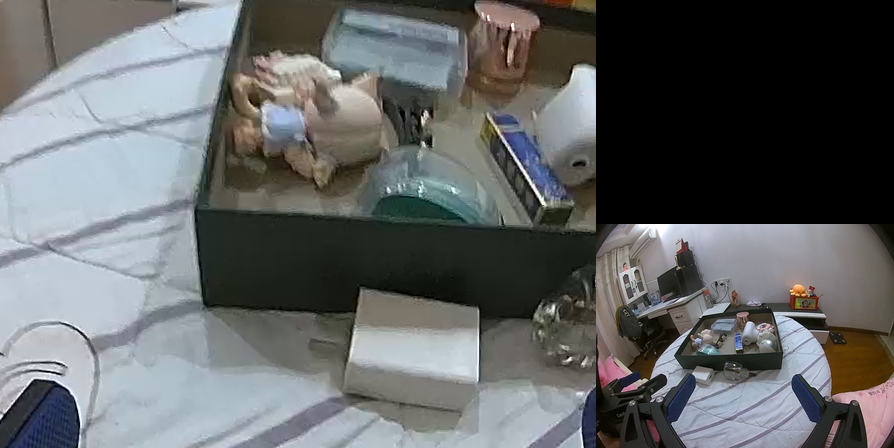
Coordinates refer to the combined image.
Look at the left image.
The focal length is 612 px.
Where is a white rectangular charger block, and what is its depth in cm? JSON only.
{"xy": [414, 362], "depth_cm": 21.8}
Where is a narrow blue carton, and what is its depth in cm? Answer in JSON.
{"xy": [527, 168], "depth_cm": 31.4}
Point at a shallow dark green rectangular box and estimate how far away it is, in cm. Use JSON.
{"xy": [478, 268], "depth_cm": 23.5}
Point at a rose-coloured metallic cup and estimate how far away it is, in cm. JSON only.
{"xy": [505, 46], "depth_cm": 37.2}
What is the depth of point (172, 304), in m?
0.247
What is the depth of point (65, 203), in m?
0.281
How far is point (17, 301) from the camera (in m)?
0.235
